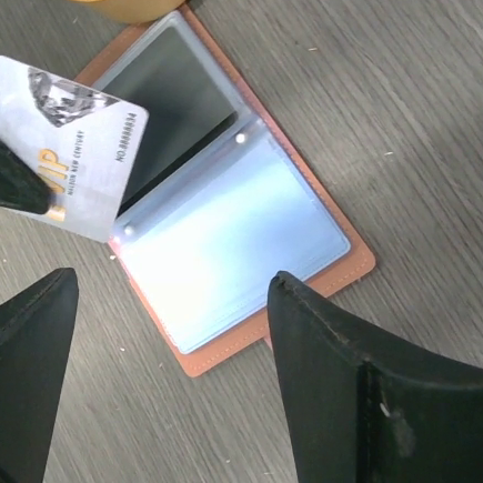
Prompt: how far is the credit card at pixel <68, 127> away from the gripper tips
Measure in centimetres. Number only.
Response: 6.7

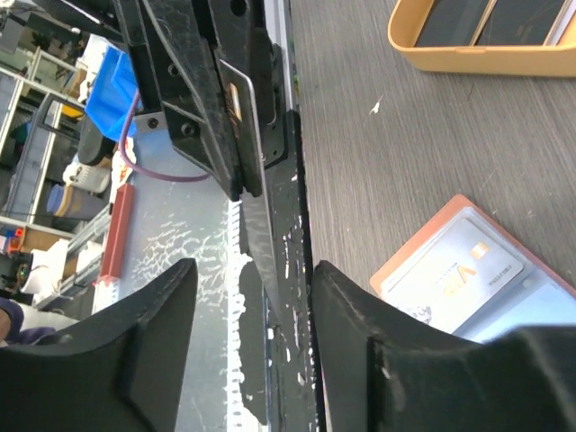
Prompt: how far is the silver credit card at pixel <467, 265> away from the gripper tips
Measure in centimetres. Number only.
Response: 19.6

